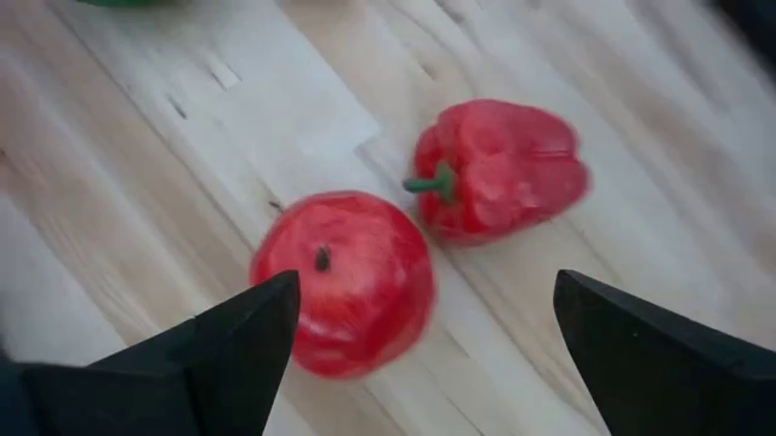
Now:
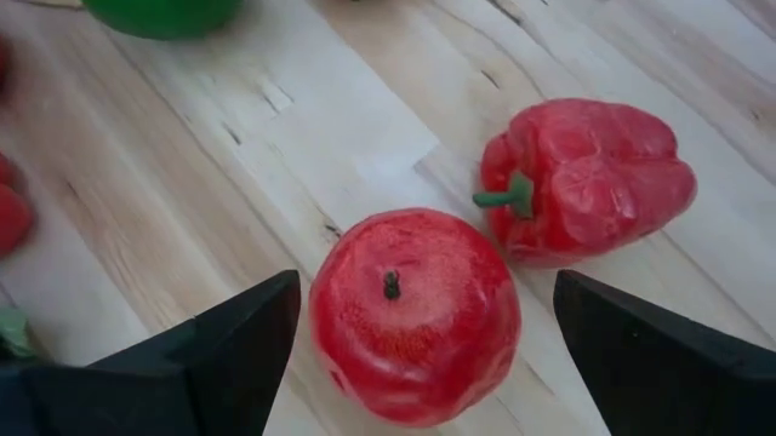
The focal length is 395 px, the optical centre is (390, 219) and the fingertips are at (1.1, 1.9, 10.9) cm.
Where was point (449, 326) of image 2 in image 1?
[371, 295]
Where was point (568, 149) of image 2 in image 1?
[483, 146]
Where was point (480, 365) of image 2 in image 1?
[396, 327]
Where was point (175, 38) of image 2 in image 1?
[121, 6]
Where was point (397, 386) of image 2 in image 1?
[324, 345]
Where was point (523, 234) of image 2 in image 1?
[445, 217]
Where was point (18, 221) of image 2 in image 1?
out of view
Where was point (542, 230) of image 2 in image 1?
[460, 214]
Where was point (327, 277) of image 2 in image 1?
[266, 250]
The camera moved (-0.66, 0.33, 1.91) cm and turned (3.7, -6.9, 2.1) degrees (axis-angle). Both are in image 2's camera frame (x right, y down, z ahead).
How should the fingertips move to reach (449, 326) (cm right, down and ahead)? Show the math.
In image 1: (371, 295)
Lens distortion: small
With the camera's turn undone = (371, 295) rotated by (-3.7, 6.9, -2.1) degrees = (422, 322)
Disparity in x = 422 - 449 = -27 px
Pixels from centre = 422 - 390 = 32 px
Depth = (focal length · move right - pixels from centre · move ahead) / disparity = (395 · (-0.66) - 32 · 1.91) / (-27) = (-260.7 - 61.12) / (-27) = -321.82 / (-27) = 11.9 cm
Right of the camera = (x - centre x) · depth / focal length = (449 - 390) · 11.9 / 395 = 1.8 cm
Down from the camera = (y - centre y) · depth / focal length = (326 - 219) · 11.9 / 395 = 3.2 cm
From the fingertips = (right, down, depth) - fingertips = (1.8, 3.2, 11.9) - (1.1, 1.9, 10.9) = (0.7, 1.3, 1.0) cm
Between the fingers? maybe
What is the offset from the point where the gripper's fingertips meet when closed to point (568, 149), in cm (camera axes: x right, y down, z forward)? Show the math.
In image 1: (483, 146)
Lens distortion: small
With the camera's turn undone = (483, 146) rotated by (-3.7, 6.9, -2.1) degrees = (531, 166)
Disparity in x = 531 - 568 = -37 px
Pixels from centre = 531 - 390 = 141 px
Depth = (focal length · move right - pixels from centre · move ahead) / disparity = (395 · (-0.66) - 141 · 1.91) / (-37) = (-260.7 - 269.31) / (-37) = -530.01 / (-37) = 14.3 cm
Right of the camera = (x - centre x) · depth / focal length = (568 - 390) · 14.3 / 395 = 6.4 cm
Down from the camera = (y - centre y) · depth / focal length = (149 - 219) · 14.3 / 395 = -2.5 cm
From the fingertips = (right, down, depth) - fingertips = (6.4, -2.5, 14.3) - (1.1, 1.9, 10.9) = (5.3, -4.4, 3.4) cm
Between the fingers? no
